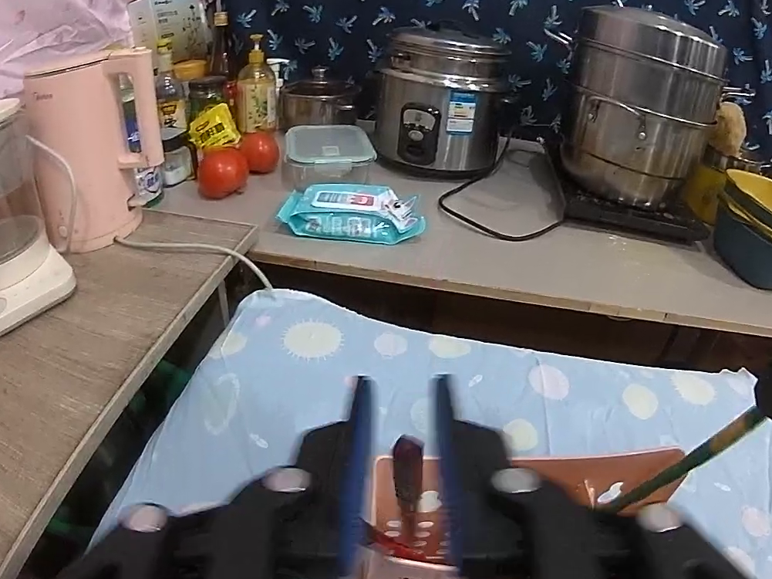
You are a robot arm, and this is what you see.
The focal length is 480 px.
To crop this photo so the rice cooker is cut out but the pink kettle stays in, which side should be trimmed: left or right? -> right
If you stood facing the lens, would the pink kettle be on your right compared to the rice cooker? -> yes
Moving straight from the camera at a steady speed, which of the pink kettle or the rice cooker would be reached later? -> the rice cooker
